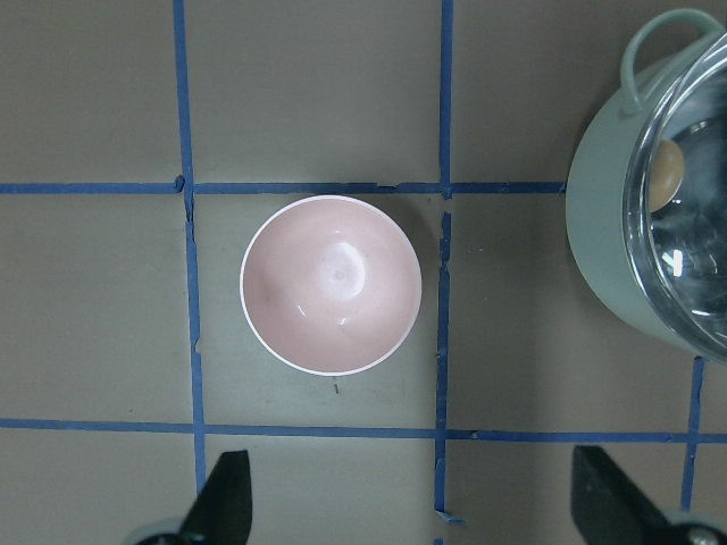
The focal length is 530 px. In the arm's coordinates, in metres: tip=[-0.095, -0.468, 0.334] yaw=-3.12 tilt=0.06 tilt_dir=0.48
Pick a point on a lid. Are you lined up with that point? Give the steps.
Lid: pixel (675, 193)
Going straight down, the gripper lands at: (400, 295)
Gap right in the picture ≈ 0.211 m
Gap up in the picture ≈ 0.083 m
Picture right, in the arm's axes = (cos(yaw), sin(yaw)) = (cos(-3.12), sin(-3.12)) = (-1.000, -0.022)
Picture up, in the arm's axes = (-sin(yaw), cos(yaw)) = (0.022, -1.000)
Move = gap right × picture right + gap up × picture up = 0.211 × (-1.000, -0.022) + 0.083 × (0.022, -1.000) = (-0.209, -0.088) m
Target = tip + move = (-0.095, -0.468) + (-0.209, -0.088) = (-0.304, -0.556) m
Distance to move = √((-0.209)² + (-0.088)²) = 0.227 m
Lined up (within 0.02 m)? 0.227 ≥ 0.02, so no
